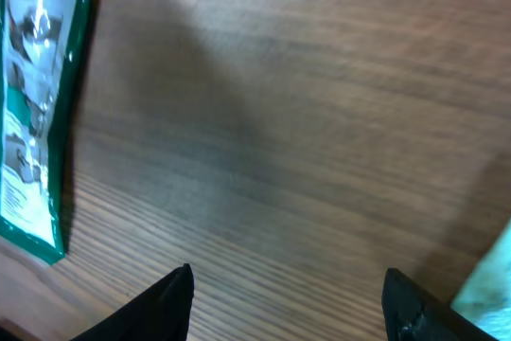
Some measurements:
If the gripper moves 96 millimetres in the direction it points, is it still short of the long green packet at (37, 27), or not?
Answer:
Yes
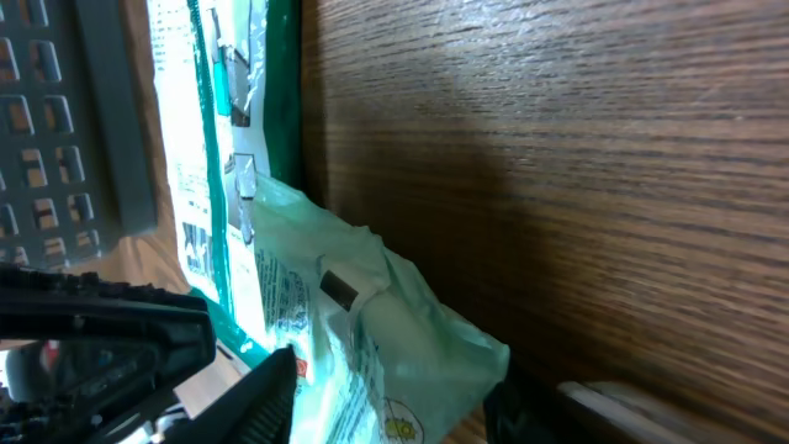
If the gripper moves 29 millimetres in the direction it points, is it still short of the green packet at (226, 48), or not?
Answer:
Yes
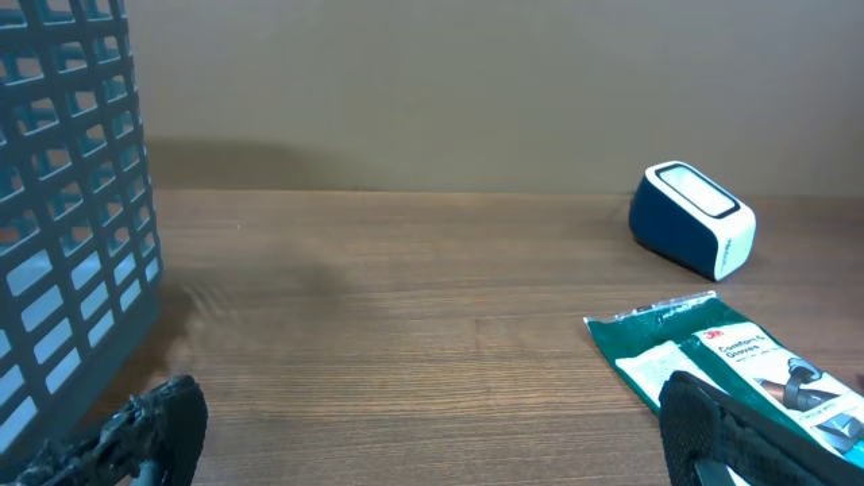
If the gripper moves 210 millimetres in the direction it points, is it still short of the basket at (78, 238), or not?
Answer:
No
